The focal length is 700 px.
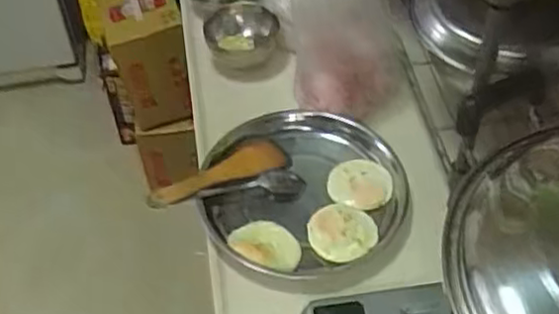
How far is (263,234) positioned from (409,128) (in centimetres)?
24.3

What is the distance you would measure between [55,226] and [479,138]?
5.280ft

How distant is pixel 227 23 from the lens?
3.395ft

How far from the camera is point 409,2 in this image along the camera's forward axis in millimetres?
888

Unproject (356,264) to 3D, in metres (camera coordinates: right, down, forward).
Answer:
(0.085, 0.119, 0.779)

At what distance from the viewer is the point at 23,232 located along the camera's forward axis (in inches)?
78.32

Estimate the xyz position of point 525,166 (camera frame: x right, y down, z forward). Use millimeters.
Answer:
(192, 7, 556)

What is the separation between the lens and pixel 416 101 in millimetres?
907

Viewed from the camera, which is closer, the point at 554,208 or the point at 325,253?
the point at 554,208

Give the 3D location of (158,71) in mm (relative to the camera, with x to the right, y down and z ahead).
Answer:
(-277, -196, 1583)

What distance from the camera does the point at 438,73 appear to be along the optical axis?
3.018 ft

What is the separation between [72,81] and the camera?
2.200 m

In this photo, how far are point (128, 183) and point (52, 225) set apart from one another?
24.8cm

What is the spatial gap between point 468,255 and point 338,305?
0.671ft

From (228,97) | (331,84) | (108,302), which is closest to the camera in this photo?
(331,84)

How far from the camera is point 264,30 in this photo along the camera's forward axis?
3.296 ft

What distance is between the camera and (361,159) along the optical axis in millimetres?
874

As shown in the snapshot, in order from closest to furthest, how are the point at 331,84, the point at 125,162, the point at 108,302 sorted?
the point at 331,84 → the point at 108,302 → the point at 125,162

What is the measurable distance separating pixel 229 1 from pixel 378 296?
1.628ft

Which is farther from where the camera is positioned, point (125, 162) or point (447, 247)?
point (125, 162)

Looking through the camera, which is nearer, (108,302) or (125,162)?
(108,302)

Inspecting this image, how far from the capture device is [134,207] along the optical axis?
1914mm

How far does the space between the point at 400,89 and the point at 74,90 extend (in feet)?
4.991
